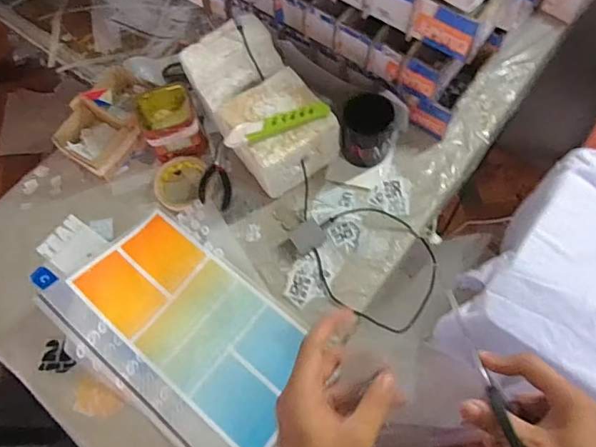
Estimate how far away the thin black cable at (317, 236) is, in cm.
70.7
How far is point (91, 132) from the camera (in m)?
0.766
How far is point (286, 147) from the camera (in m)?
0.695
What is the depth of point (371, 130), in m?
0.715
